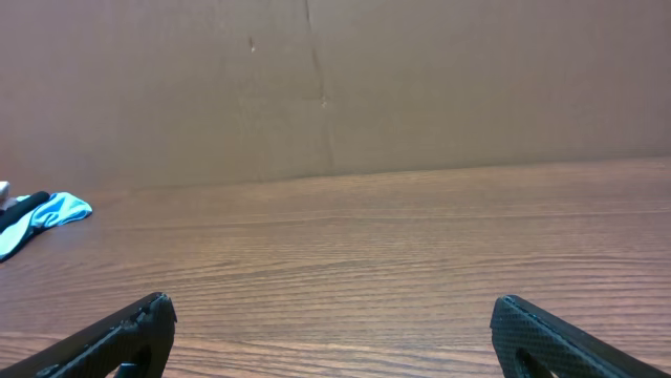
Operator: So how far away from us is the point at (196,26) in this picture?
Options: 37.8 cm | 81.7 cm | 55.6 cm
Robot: 55.6 cm
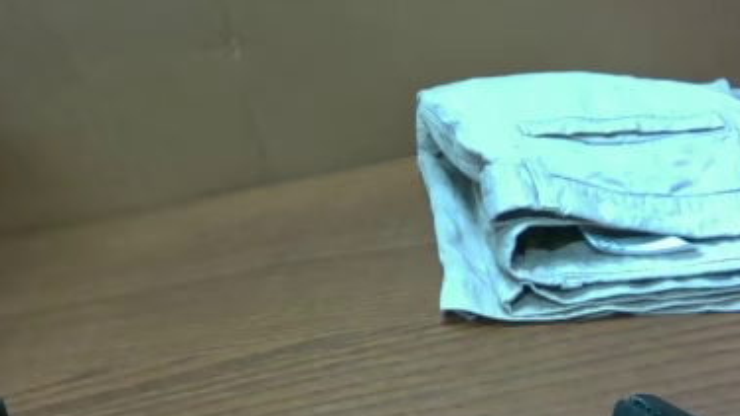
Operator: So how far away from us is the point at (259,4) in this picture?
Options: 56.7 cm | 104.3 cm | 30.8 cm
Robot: 56.7 cm
